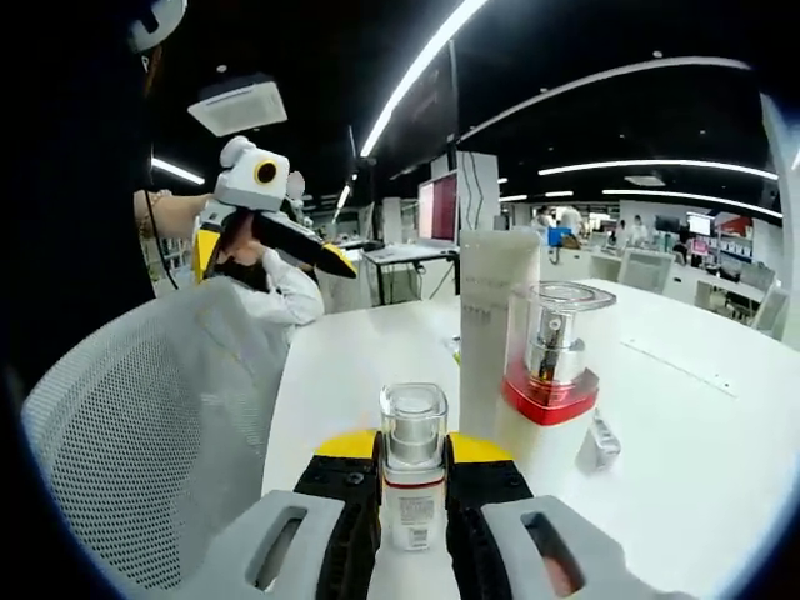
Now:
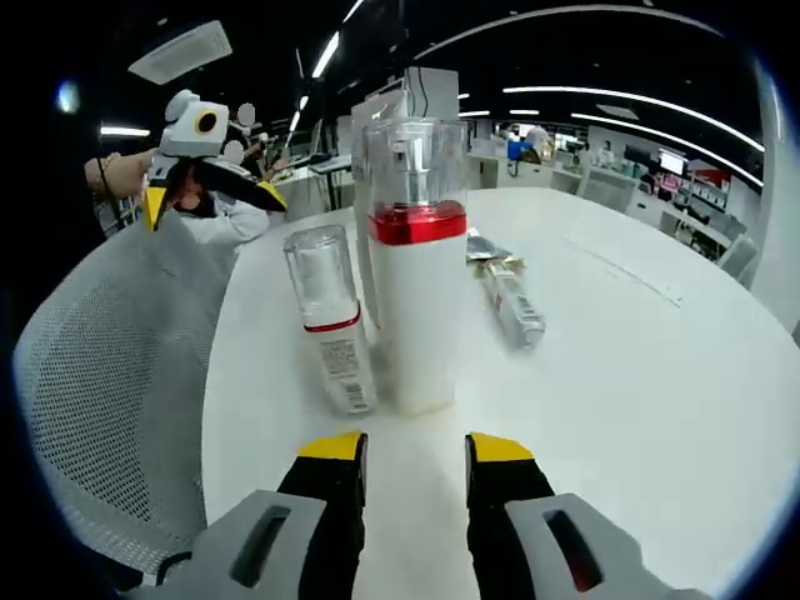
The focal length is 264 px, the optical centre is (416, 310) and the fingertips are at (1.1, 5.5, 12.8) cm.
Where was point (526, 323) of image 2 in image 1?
[604, 447]
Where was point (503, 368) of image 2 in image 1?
[582, 493]
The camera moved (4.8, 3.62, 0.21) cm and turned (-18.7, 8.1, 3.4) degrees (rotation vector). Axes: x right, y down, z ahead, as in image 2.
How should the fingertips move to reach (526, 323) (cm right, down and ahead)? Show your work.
In image 1: (604, 447)
Lens distortion: too large to triangulate
Estimated depth ≈ 20.1 cm
Right of the camera ≈ 9.0 cm
Down from the camera ≈ 1.0 cm
Offset = (right, down, depth) − fingertips = (9.0, 1.0, 20.1) − (1.1, 5.5, 12.8) = (7.9, -4.5, 7.3) cm
Is that point where the fingertips would close? no
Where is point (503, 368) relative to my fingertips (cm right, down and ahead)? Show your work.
In image 1: (582, 493)
Lens distortion: too large to triangulate
Estimated depth ≈ 20.1 cm
Right of the camera ≈ 7.0 cm
Down from the camera ≈ 4.6 cm
Offset = (right, down, depth) − fingertips = (7.0, 4.6, 20.1) − (1.1, 5.5, 12.8) = (5.9, -0.9, 7.3) cm
Is that point where the fingertips would close? no
